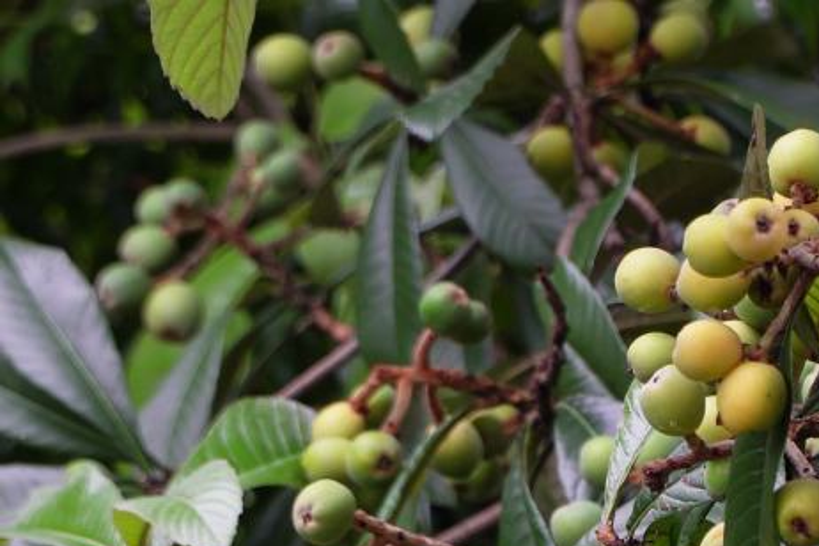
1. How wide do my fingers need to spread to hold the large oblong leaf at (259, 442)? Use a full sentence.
The span of the large oblong leaf at (259, 442) from edge to edge is 0.04 meters.
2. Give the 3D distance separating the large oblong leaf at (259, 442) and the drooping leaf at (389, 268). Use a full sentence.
The real-world distance between the large oblong leaf at (259, 442) and the drooping leaf at (389, 268) is approximately 0.15 meters.
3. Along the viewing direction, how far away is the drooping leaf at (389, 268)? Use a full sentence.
The distance from the camera to the drooping leaf at (389, 268) comes out to 1.32 meters.
